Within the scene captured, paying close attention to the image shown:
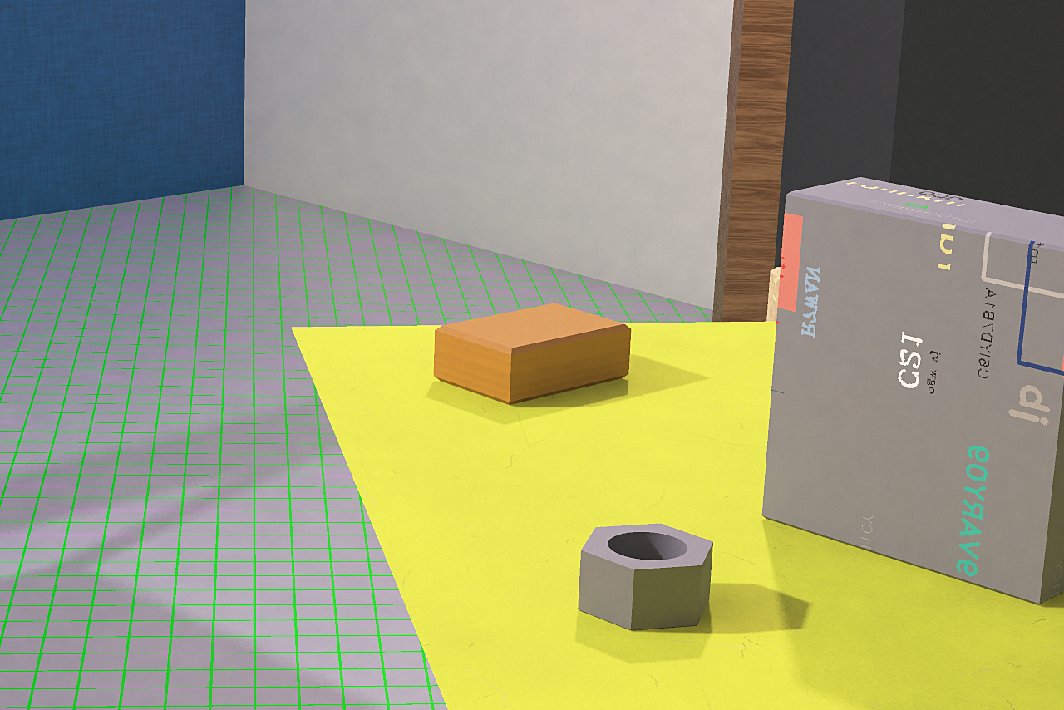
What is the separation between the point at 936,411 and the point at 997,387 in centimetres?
1.7

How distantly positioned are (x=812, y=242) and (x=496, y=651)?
0.412 ft

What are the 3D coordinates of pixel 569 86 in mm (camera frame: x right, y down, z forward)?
(67, -475, 4075)

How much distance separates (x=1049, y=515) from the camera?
1.618 feet

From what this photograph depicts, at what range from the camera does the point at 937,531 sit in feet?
1.68

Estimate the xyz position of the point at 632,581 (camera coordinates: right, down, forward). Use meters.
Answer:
(0.021, 0.047, 0.472)

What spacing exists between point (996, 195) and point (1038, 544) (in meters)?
1.34

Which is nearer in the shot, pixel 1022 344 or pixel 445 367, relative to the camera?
pixel 1022 344

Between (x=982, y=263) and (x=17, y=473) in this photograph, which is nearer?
(x=982, y=263)

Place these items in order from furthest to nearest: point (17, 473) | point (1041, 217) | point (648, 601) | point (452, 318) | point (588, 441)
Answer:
1. point (452, 318)
2. point (17, 473)
3. point (588, 441)
4. point (1041, 217)
5. point (648, 601)

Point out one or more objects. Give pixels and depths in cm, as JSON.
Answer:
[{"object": "nut", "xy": [645, 576], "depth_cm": 47.3}]

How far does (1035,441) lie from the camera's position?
49.2 cm

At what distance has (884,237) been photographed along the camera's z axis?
509mm

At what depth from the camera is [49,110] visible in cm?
437.3

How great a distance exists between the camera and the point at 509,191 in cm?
422.3

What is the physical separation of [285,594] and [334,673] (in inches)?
8.97

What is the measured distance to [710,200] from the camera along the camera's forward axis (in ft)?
12.78

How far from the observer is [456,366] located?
63.7 centimetres
